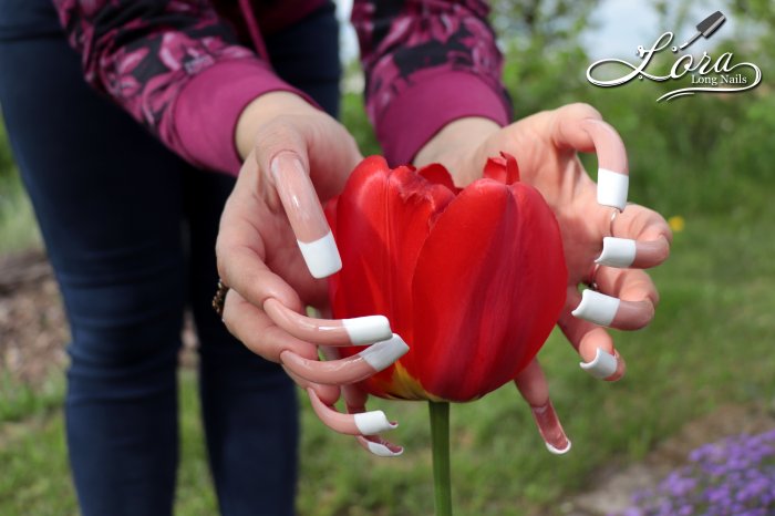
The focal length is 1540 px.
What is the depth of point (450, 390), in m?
0.695
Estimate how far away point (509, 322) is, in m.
0.687
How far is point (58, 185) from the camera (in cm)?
113.7
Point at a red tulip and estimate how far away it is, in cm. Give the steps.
Location: (447, 275)
Edge pixels: (368, 160), (518, 372)
Size in pixels = √((518 - 368)² + (372 - 160)²) = 260 px
Actual size ≈ 11.7 cm
Distance from the camera = focal length × actual size / size in pixels = 1540 × 11.7 / 260 = 69.3 cm
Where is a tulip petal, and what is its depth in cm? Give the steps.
Location: (382, 244)
Edge pixels: (371, 390), (393, 171)
Size in pixels = √((393 - 371)² + (390 - 171)²) = 220 px
Actual size ≈ 10.0 cm
Distance from the camera = focal length × actual size / size in pixels = 1540 × 10.0 / 220 = 70.0 cm
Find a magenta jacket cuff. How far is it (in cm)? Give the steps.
Location: (219, 111)
Edge pixels: (183, 156), (261, 61)
Size in pixels = √((261 - 183)² + (156 - 61)²) = 123 px
Actual size ≈ 7.3 cm
Distance from the camera = focal length × actual size / size in pixels = 1540 × 7.3 / 123 = 91.4 cm
